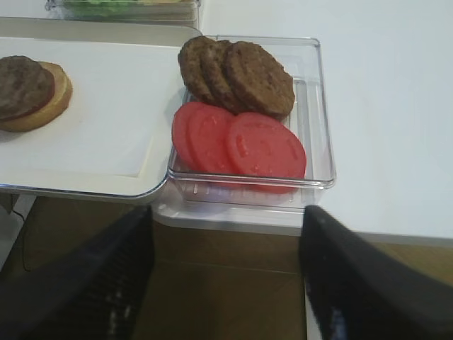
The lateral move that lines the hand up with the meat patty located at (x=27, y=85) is twenty centimetres left.
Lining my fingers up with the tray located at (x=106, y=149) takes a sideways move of twelve centimetres left.
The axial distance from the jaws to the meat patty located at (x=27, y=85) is twenty-five centimetres.
